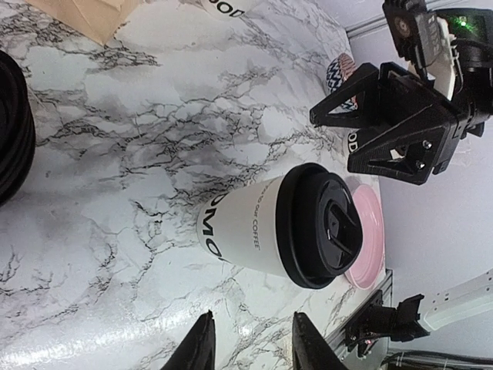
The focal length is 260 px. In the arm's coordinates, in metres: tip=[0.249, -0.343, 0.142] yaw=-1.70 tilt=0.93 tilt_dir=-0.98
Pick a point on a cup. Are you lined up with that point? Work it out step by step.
Cup: at (291, 227)
Going straight down, the gripper lands at: (135, 273)
Gap right in the picture ≈ 0.054 m
Gap up in the picture ≈ 0.038 m
Picture right, in the arm's axes = (cos(yaw), sin(yaw)) = (cos(-1.70), sin(-1.70)) = (-0.129, -0.992)
Picture up, in the arm's axes = (-sin(yaw), cos(yaw)) = (0.992, -0.129)
Move = gap right × picture right + gap up × picture up = 0.054 × (-0.129, -0.992) + 0.038 × (0.992, -0.129) = (0.031, -0.058) m
New position = tip + move = (0.249, -0.343) + (0.031, -0.058) = (0.280, -0.401) m
Length of the move = √(0.031² + (-0.058)²) = 0.066 m
Lined up (within 0.02 m)? 0.066 ≥ 0.02, so no
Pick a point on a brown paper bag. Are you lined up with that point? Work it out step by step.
Brown paper bag: at (96, 18)
Going straight down, the gripper lands at: (135, 273)
Gap right in the picture ≈ -0.063 m
Gap up in the picture ≈ 0.196 m
Picture right, in the arm's axes = (cos(yaw), sin(yaw)) = (cos(-1.70), sin(-1.70)) = (-0.129, -0.992)
Picture up, in the arm's axes = (-sin(yaw), cos(yaw)) = (0.992, -0.129)
Move = gap right × picture right + gap up × picture up = -0.063 × (-0.129, -0.992) + 0.196 × (0.992, -0.129) = (0.203, 0.037) m
New position = tip + move = (0.249, -0.343) + (0.203, 0.037) = (0.452, -0.306) m
Length of the move = √(0.203² + 0.037²) = 0.206 m
Lined up (within 0.02 m)? 0.206 ≥ 0.02, so no
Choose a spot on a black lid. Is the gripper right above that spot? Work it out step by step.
Black lid: at (319, 229)
Going straight down, the gripper lands at: (135, 273)
Gap right in the picture ≈ 0.065 m
Gap up in the picture ≈ 0.037 m
Picture right, in the arm's axes = (cos(yaw), sin(yaw)) = (cos(-1.70), sin(-1.70)) = (-0.129, -0.992)
Picture up, in the arm's axes = (-sin(yaw), cos(yaw)) = (0.992, -0.129)
Move = gap right × picture right + gap up × picture up = 0.065 × (-0.129, -0.992) + 0.037 × (0.992, -0.129) = (0.028, -0.069) m
New position = tip + move = (0.249, -0.343) + (0.028, -0.069) = (0.277, -0.412) m
Length of the move = √(0.028² + (-0.069)²) = 0.074 m
Lined up (within 0.02 m)? 0.074 ≥ 0.02, so no
